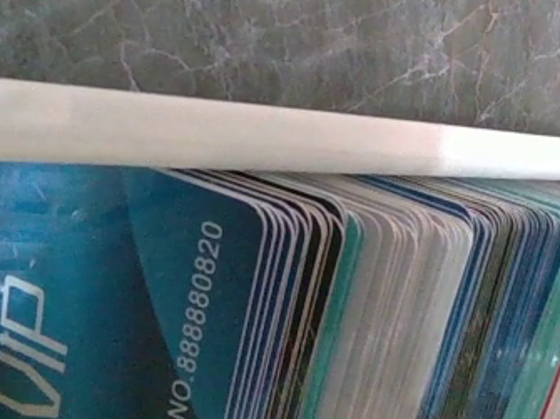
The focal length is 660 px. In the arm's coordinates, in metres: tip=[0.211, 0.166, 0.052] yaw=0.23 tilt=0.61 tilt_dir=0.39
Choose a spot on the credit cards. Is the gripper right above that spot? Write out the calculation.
Credit cards: pixel (410, 319)
Spot straight below the gripper: (286, 375)
Offset right in the image ≈ 0.014 m
Offset up in the image ≈ 0.010 m
Image right, in the arm's axes = (cos(yaw), sin(yaw)) = (cos(0.23), sin(0.23)) = (0.974, 0.228)
Image up, in the arm's axes = (-sin(yaw), cos(yaw)) = (-0.228, 0.974)
Move = offset right · image right + offset up · image up = 0.014 · (0.974, 0.228) + 0.010 · (-0.228, 0.974) = (0.011, 0.013) m
Target = tip + move = (0.211, 0.166) + (0.011, 0.013) = (0.222, 0.179) m
Length of the move = √(0.011² + 0.013²) = 0.017 m
Lined up (within 0.02 m)? 0.017 < 0.02, so yes
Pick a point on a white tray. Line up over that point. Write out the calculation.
White tray: pixel (244, 126)
Spot straight below the gripper: (286, 375)
Offset right in the image ≈ -0.006 m
Offset up in the image ≈ 0.039 m
Image right, in the arm's axes = (cos(yaw), sin(yaw)) = (cos(0.23), sin(0.23)) = (0.974, 0.228)
Image up, in the arm's axes = (-sin(yaw), cos(yaw)) = (-0.228, 0.974)
Move = offset right · image right + offset up · image up = -0.006 · (0.974, 0.228) + 0.039 · (-0.228, 0.974) = (-0.015, 0.037) m
Target = tip + move = (0.211, 0.166) + (-0.015, 0.037) = (0.196, 0.203) m
Length of the move = √((-0.015)² + 0.037²) = 0.040 m
Lined up before the move (within 0.02 m)? 0.040 ≥ 0.02, so no
